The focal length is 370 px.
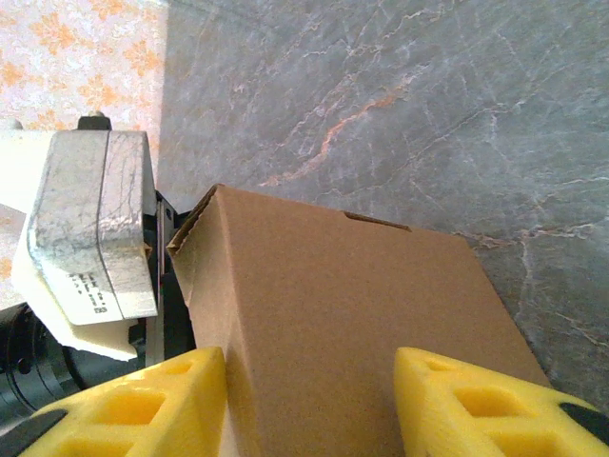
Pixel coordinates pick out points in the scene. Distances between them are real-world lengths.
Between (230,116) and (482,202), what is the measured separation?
30.6cm

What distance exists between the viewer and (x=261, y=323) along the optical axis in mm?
90

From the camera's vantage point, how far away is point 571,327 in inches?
5.98

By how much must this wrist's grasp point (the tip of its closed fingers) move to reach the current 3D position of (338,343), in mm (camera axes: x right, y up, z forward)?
(8, 4, 6)

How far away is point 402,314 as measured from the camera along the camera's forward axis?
121 millimetres

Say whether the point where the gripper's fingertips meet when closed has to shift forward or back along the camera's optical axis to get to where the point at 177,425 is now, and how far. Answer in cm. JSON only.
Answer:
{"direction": "back", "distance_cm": 3.0}

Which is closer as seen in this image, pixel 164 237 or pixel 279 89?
pixel 164 237

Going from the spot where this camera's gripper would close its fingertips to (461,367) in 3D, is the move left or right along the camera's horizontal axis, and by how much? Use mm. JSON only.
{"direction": "right", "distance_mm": 32}

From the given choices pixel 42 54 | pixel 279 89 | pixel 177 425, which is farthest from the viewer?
pixel 42 54

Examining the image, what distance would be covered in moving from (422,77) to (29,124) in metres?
0.592

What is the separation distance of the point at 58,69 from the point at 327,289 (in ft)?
2.118

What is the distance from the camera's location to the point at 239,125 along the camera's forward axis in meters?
0.396

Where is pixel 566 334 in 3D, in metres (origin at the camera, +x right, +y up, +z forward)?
(0.108, -0.045, 0.153)

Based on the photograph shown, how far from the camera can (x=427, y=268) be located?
5.78 inches

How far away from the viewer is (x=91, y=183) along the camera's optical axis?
0.287ft

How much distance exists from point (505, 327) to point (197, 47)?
50.4cm

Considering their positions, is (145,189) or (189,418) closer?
(189,418)

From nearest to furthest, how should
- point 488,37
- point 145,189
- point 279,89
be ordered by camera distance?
point 145,189 → point 488,37 → point 279,89

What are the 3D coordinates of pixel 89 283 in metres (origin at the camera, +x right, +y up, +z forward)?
(-0.052, -0.014, 0.089)

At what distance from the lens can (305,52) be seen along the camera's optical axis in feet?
0.996

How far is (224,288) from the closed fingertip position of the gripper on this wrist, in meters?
0.029

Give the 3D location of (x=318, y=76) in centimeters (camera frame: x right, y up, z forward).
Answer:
(0.8, 11.6, 29.0)

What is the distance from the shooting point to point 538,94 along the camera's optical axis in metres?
0.164

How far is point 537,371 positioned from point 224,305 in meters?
0.136

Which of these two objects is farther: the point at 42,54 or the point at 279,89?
the point at 42,54

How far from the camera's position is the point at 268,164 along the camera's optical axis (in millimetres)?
346

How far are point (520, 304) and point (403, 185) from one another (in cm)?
9.0
